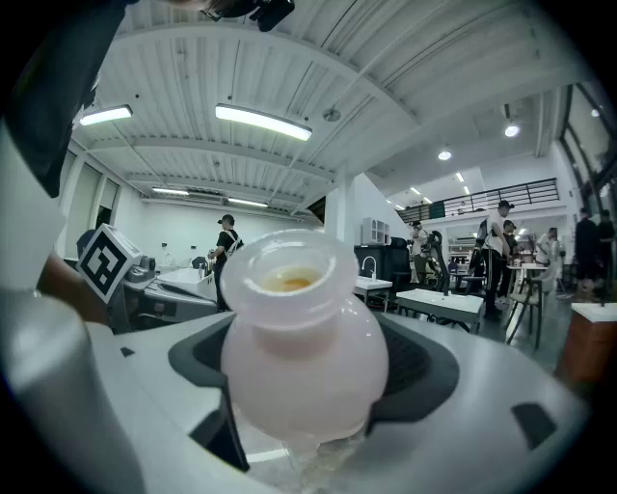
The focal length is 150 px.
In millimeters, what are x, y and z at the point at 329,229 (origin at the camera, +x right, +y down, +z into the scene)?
(461, -322, 3366)

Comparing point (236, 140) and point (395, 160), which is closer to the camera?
point (236, 140)

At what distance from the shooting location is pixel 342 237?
7.954 ft

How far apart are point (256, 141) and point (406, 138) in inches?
87.35

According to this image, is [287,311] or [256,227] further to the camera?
[256,227]

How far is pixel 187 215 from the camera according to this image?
4252 millimetres

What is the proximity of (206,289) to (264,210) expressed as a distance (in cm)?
362.9

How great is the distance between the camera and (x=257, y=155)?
2259 millimetres

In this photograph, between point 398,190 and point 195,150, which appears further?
point 398,190

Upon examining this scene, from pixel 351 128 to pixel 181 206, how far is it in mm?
5767

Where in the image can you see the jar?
(299, 318)

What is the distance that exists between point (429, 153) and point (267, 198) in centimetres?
632.0

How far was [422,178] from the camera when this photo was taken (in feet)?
17.603

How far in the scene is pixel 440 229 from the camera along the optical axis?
187.09 inches

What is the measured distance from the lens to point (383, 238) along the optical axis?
12.347 feet

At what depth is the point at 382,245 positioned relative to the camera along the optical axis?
2.161m

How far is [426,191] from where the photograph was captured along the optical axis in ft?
19.098

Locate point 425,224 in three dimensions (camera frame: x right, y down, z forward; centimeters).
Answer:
(508.9, -81.2, 534.2)
